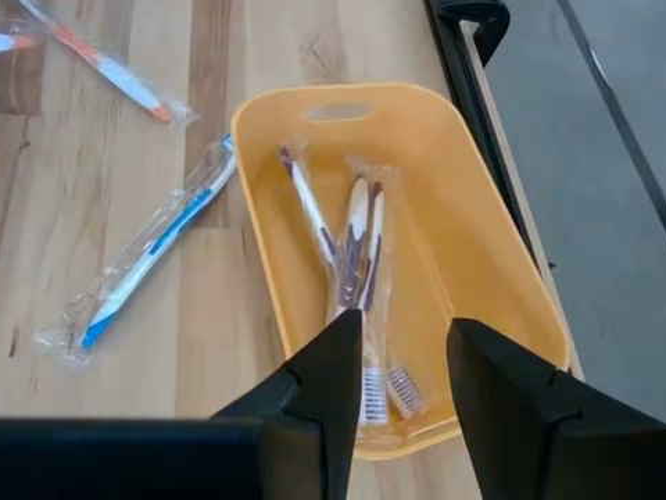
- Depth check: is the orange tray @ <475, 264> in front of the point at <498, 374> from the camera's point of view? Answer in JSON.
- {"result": false}
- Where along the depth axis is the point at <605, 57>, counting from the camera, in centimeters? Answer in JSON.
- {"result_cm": 204.8}
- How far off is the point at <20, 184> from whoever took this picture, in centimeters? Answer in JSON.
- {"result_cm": 29.1}
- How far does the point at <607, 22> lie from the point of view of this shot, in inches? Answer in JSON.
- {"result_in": 86.1}
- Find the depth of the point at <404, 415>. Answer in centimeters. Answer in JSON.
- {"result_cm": 26.5}
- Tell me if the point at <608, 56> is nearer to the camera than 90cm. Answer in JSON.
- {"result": false}
